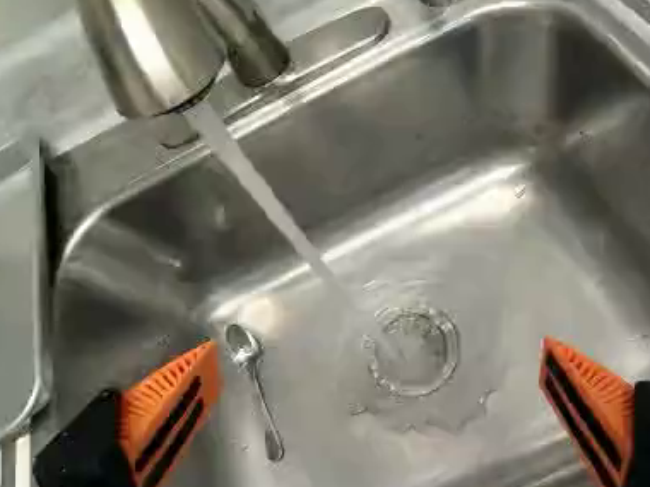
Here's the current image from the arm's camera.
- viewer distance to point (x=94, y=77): 46 cm
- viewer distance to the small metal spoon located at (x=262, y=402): 51 cm
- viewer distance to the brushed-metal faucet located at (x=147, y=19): 17 cm
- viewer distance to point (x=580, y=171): 41 cm
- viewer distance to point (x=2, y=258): 45 cm
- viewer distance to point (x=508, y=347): 43 cm
